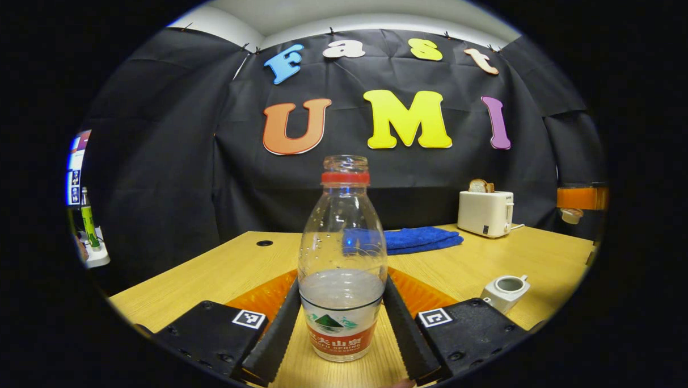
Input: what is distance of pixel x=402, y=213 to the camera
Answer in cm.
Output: 60.8 cm.
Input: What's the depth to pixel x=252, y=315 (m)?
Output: 0.062 m.
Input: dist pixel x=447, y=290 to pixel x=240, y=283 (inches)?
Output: 13.8 in.
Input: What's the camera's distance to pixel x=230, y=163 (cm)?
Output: 63.6 cm.
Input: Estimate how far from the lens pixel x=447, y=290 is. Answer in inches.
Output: 8.5 in.
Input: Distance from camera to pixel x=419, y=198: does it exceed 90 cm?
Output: No.
